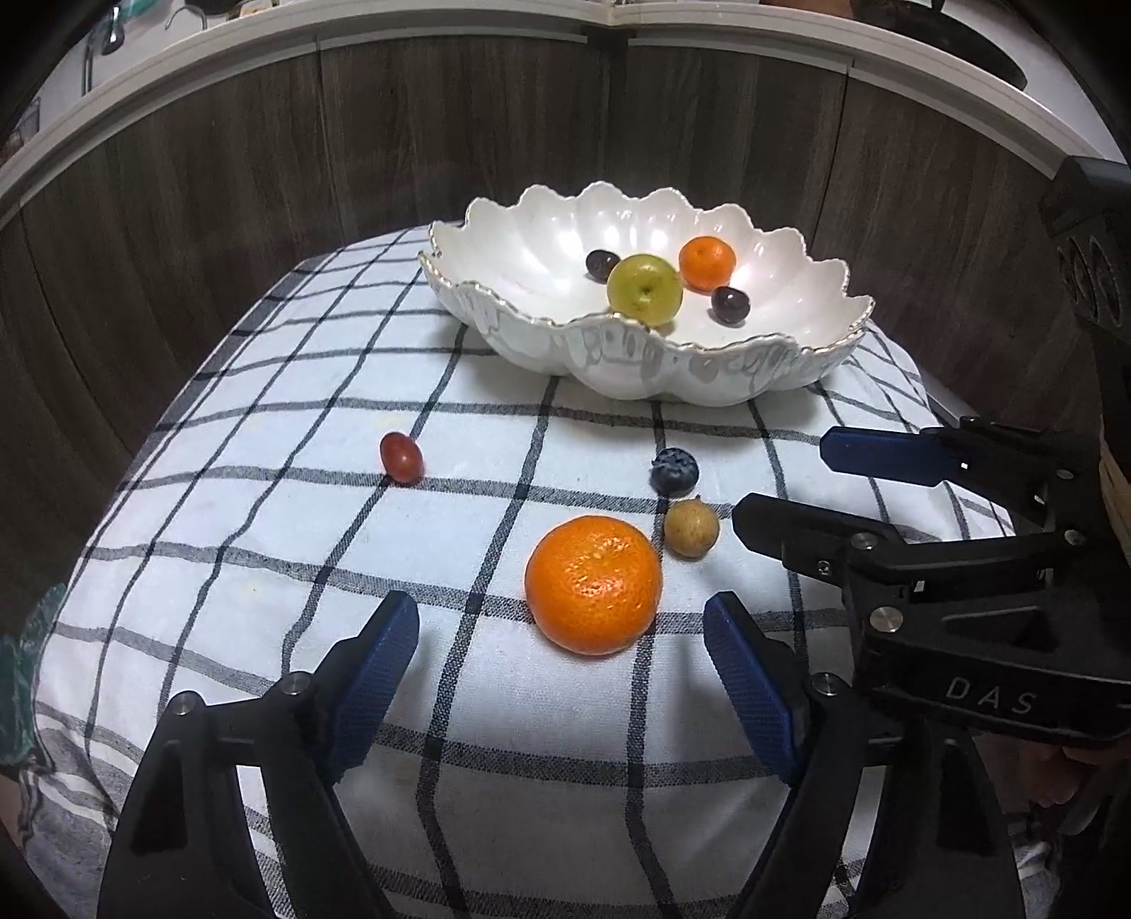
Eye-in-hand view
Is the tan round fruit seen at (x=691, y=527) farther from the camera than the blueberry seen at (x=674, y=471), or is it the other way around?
The blueberry.

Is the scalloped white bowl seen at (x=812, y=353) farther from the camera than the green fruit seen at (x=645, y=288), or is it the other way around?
The green fruit.

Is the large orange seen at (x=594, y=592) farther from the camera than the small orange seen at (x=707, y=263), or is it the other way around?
The small orange.

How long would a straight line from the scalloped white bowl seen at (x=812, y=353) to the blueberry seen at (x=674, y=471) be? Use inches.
3.3 inches.

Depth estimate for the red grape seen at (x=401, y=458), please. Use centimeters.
18.1 centimeters.

